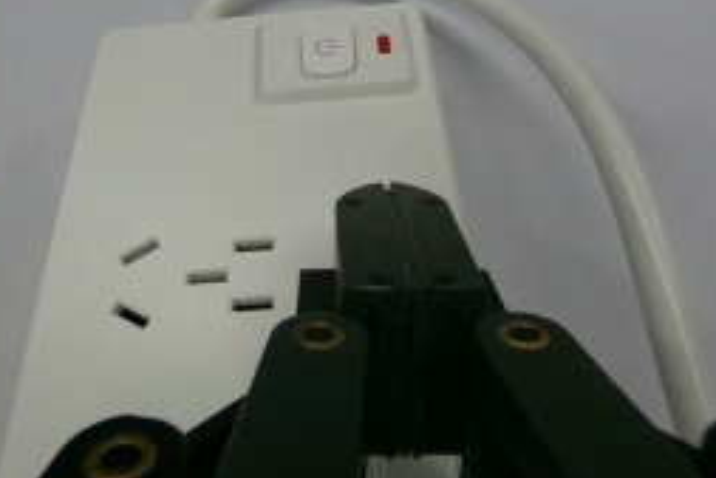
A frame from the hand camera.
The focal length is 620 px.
(1) What is the true 3D distance from the power strip @ (256,114) to the switch @ (326,38)? A rough figure will do. Write numbers in words.
Solution: three centimetres
(2) Please tell me the depth of the switch @ (326,38) as seen from the camera. A rough figure will do. Write numbers in words.
Solution: fifteen centimetres
